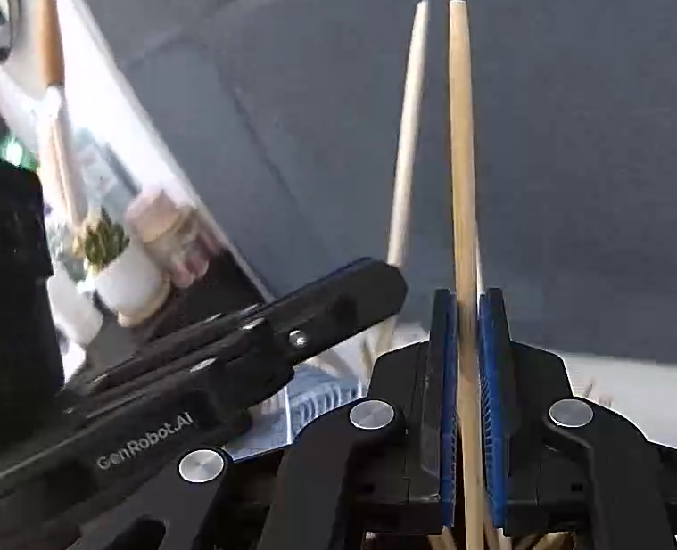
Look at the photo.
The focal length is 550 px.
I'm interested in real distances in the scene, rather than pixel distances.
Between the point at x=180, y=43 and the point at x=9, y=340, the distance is 31.5 centimeters.
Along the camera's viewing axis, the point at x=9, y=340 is 14.4 centimeters out.
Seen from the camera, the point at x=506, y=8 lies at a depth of 20.4 centimeters.
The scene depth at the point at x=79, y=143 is 66.4 centimeters.
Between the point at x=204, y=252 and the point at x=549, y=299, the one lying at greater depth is the point at x=204, y=252.
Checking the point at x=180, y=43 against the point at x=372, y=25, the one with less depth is the point at x=372, y=25.
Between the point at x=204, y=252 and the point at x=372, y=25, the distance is 40.8 centimeters.
